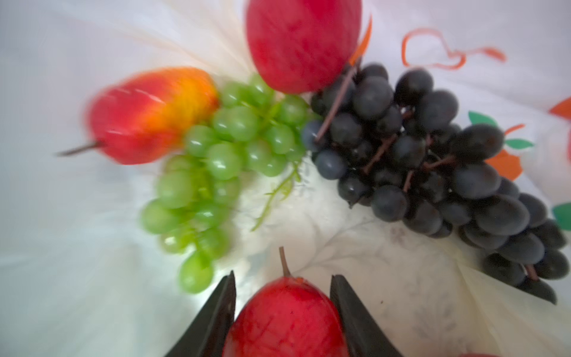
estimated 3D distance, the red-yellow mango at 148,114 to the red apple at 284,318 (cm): 11.1
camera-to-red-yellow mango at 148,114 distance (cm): 10.6
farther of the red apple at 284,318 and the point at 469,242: point at 469,242
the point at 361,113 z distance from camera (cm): 10.1
